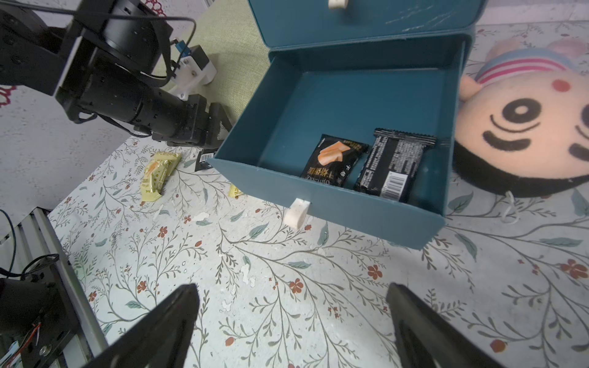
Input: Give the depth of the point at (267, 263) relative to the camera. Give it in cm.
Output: 26.5 centimetres
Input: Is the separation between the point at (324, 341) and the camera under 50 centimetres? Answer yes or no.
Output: yes
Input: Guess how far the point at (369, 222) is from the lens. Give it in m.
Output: 0.156 metres
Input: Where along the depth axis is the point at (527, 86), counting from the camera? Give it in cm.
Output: 17.9 centimetres
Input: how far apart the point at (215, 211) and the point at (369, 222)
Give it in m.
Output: 0.258 metres
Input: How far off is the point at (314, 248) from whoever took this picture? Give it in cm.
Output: 25.7 centimetres
